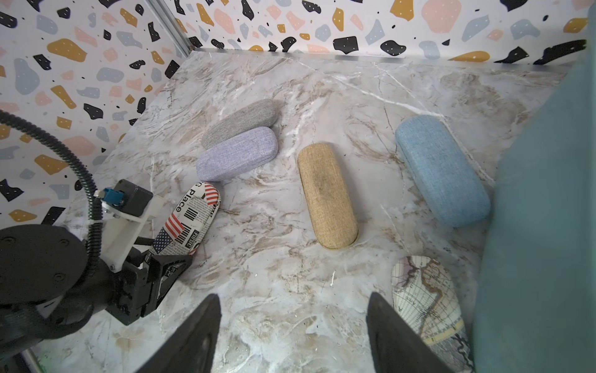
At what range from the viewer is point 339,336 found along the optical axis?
0.25 meters

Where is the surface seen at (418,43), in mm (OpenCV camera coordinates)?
(243, -257, 405)

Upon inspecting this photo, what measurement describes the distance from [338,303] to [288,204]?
0.15m

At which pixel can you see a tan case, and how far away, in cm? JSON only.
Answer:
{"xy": [326, 195], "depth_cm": 28.9}

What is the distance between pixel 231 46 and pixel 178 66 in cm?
21.1

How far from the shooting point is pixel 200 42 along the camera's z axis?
0.66m

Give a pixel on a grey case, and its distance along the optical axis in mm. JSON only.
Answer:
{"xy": [240, 122], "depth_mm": 401}

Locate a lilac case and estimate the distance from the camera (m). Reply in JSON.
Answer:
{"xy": [237, 153], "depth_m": 0.376}

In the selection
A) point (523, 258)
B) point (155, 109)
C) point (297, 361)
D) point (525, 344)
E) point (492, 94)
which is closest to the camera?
point (525, 344)

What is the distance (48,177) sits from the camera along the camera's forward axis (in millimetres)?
501

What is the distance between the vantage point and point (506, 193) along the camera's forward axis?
220mm

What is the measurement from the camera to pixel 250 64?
1.767ft

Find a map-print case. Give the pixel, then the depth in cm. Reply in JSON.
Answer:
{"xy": [426, 297], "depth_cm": 21.1}

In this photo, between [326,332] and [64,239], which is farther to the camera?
[326,332]

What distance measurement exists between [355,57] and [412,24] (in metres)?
0.11

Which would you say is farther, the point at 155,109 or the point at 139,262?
the point at 155,109

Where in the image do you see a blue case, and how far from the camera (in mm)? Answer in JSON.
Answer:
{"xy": [441, 169], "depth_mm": 261}

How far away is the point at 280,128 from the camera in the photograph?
414 millimetres

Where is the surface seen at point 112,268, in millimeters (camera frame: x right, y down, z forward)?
(-200, 85, 231)

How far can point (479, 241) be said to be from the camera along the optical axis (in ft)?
0.82

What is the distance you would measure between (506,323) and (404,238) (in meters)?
0.12

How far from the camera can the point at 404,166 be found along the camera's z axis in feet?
1.03
